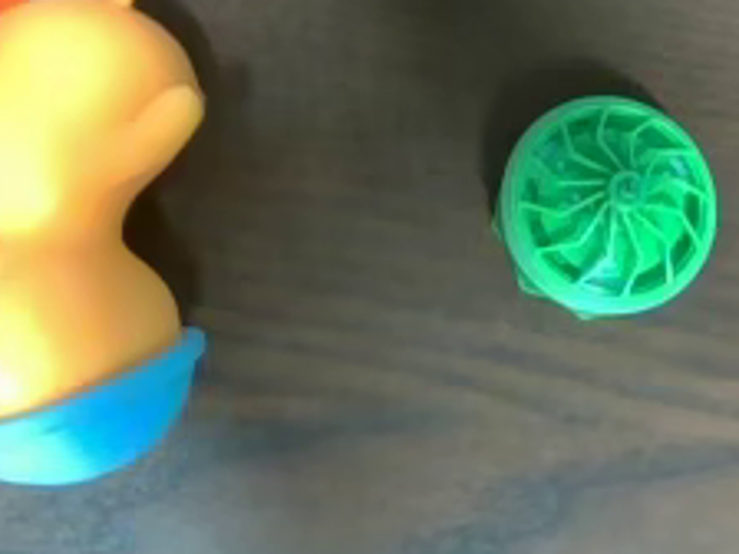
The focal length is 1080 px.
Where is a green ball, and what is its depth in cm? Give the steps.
Location: (608, 186)
Endpoints: (504, 174), (711, 243)
Size in pixels = √((711 − 504)² + (243 − 174)²) = 218 px
True size ≈ 5.1 cm
Distance from the camera = focal length × true size / size in pixels = 1080 × 5.1 / 218 = 25.3 cm
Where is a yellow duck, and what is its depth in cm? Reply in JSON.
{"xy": [51, 351], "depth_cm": 20.4}
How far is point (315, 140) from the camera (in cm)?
27.0
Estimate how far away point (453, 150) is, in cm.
27.4
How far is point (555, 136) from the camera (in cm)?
25.2
